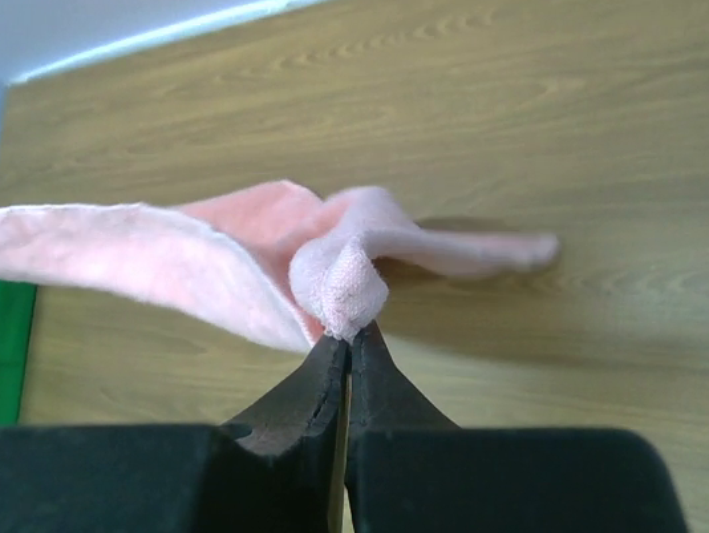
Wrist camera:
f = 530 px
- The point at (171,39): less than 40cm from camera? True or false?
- false
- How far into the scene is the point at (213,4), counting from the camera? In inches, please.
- 24.5in
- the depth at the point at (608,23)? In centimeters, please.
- 40.6cm
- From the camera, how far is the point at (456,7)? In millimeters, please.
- 477mm
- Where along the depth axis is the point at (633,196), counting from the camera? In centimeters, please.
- 38.3cm
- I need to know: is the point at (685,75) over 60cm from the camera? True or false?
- false
